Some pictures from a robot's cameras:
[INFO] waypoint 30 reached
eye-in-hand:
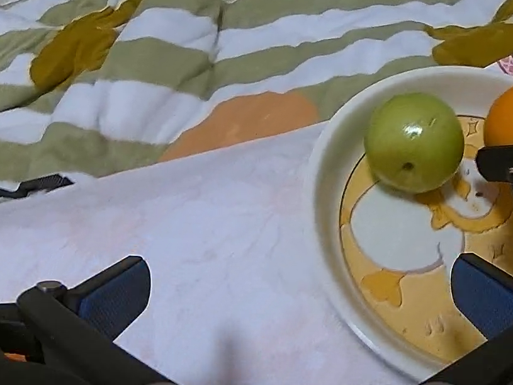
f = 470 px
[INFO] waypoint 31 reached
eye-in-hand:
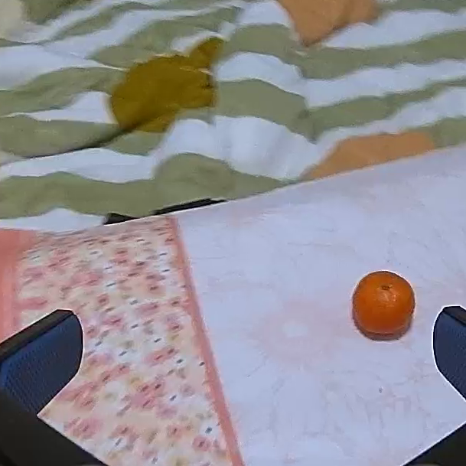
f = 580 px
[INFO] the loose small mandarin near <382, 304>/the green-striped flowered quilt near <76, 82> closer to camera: the loose small mandarin
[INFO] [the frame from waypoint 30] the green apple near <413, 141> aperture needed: 2.1 inches
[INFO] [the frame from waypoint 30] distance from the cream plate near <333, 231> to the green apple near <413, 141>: 2.4 inches
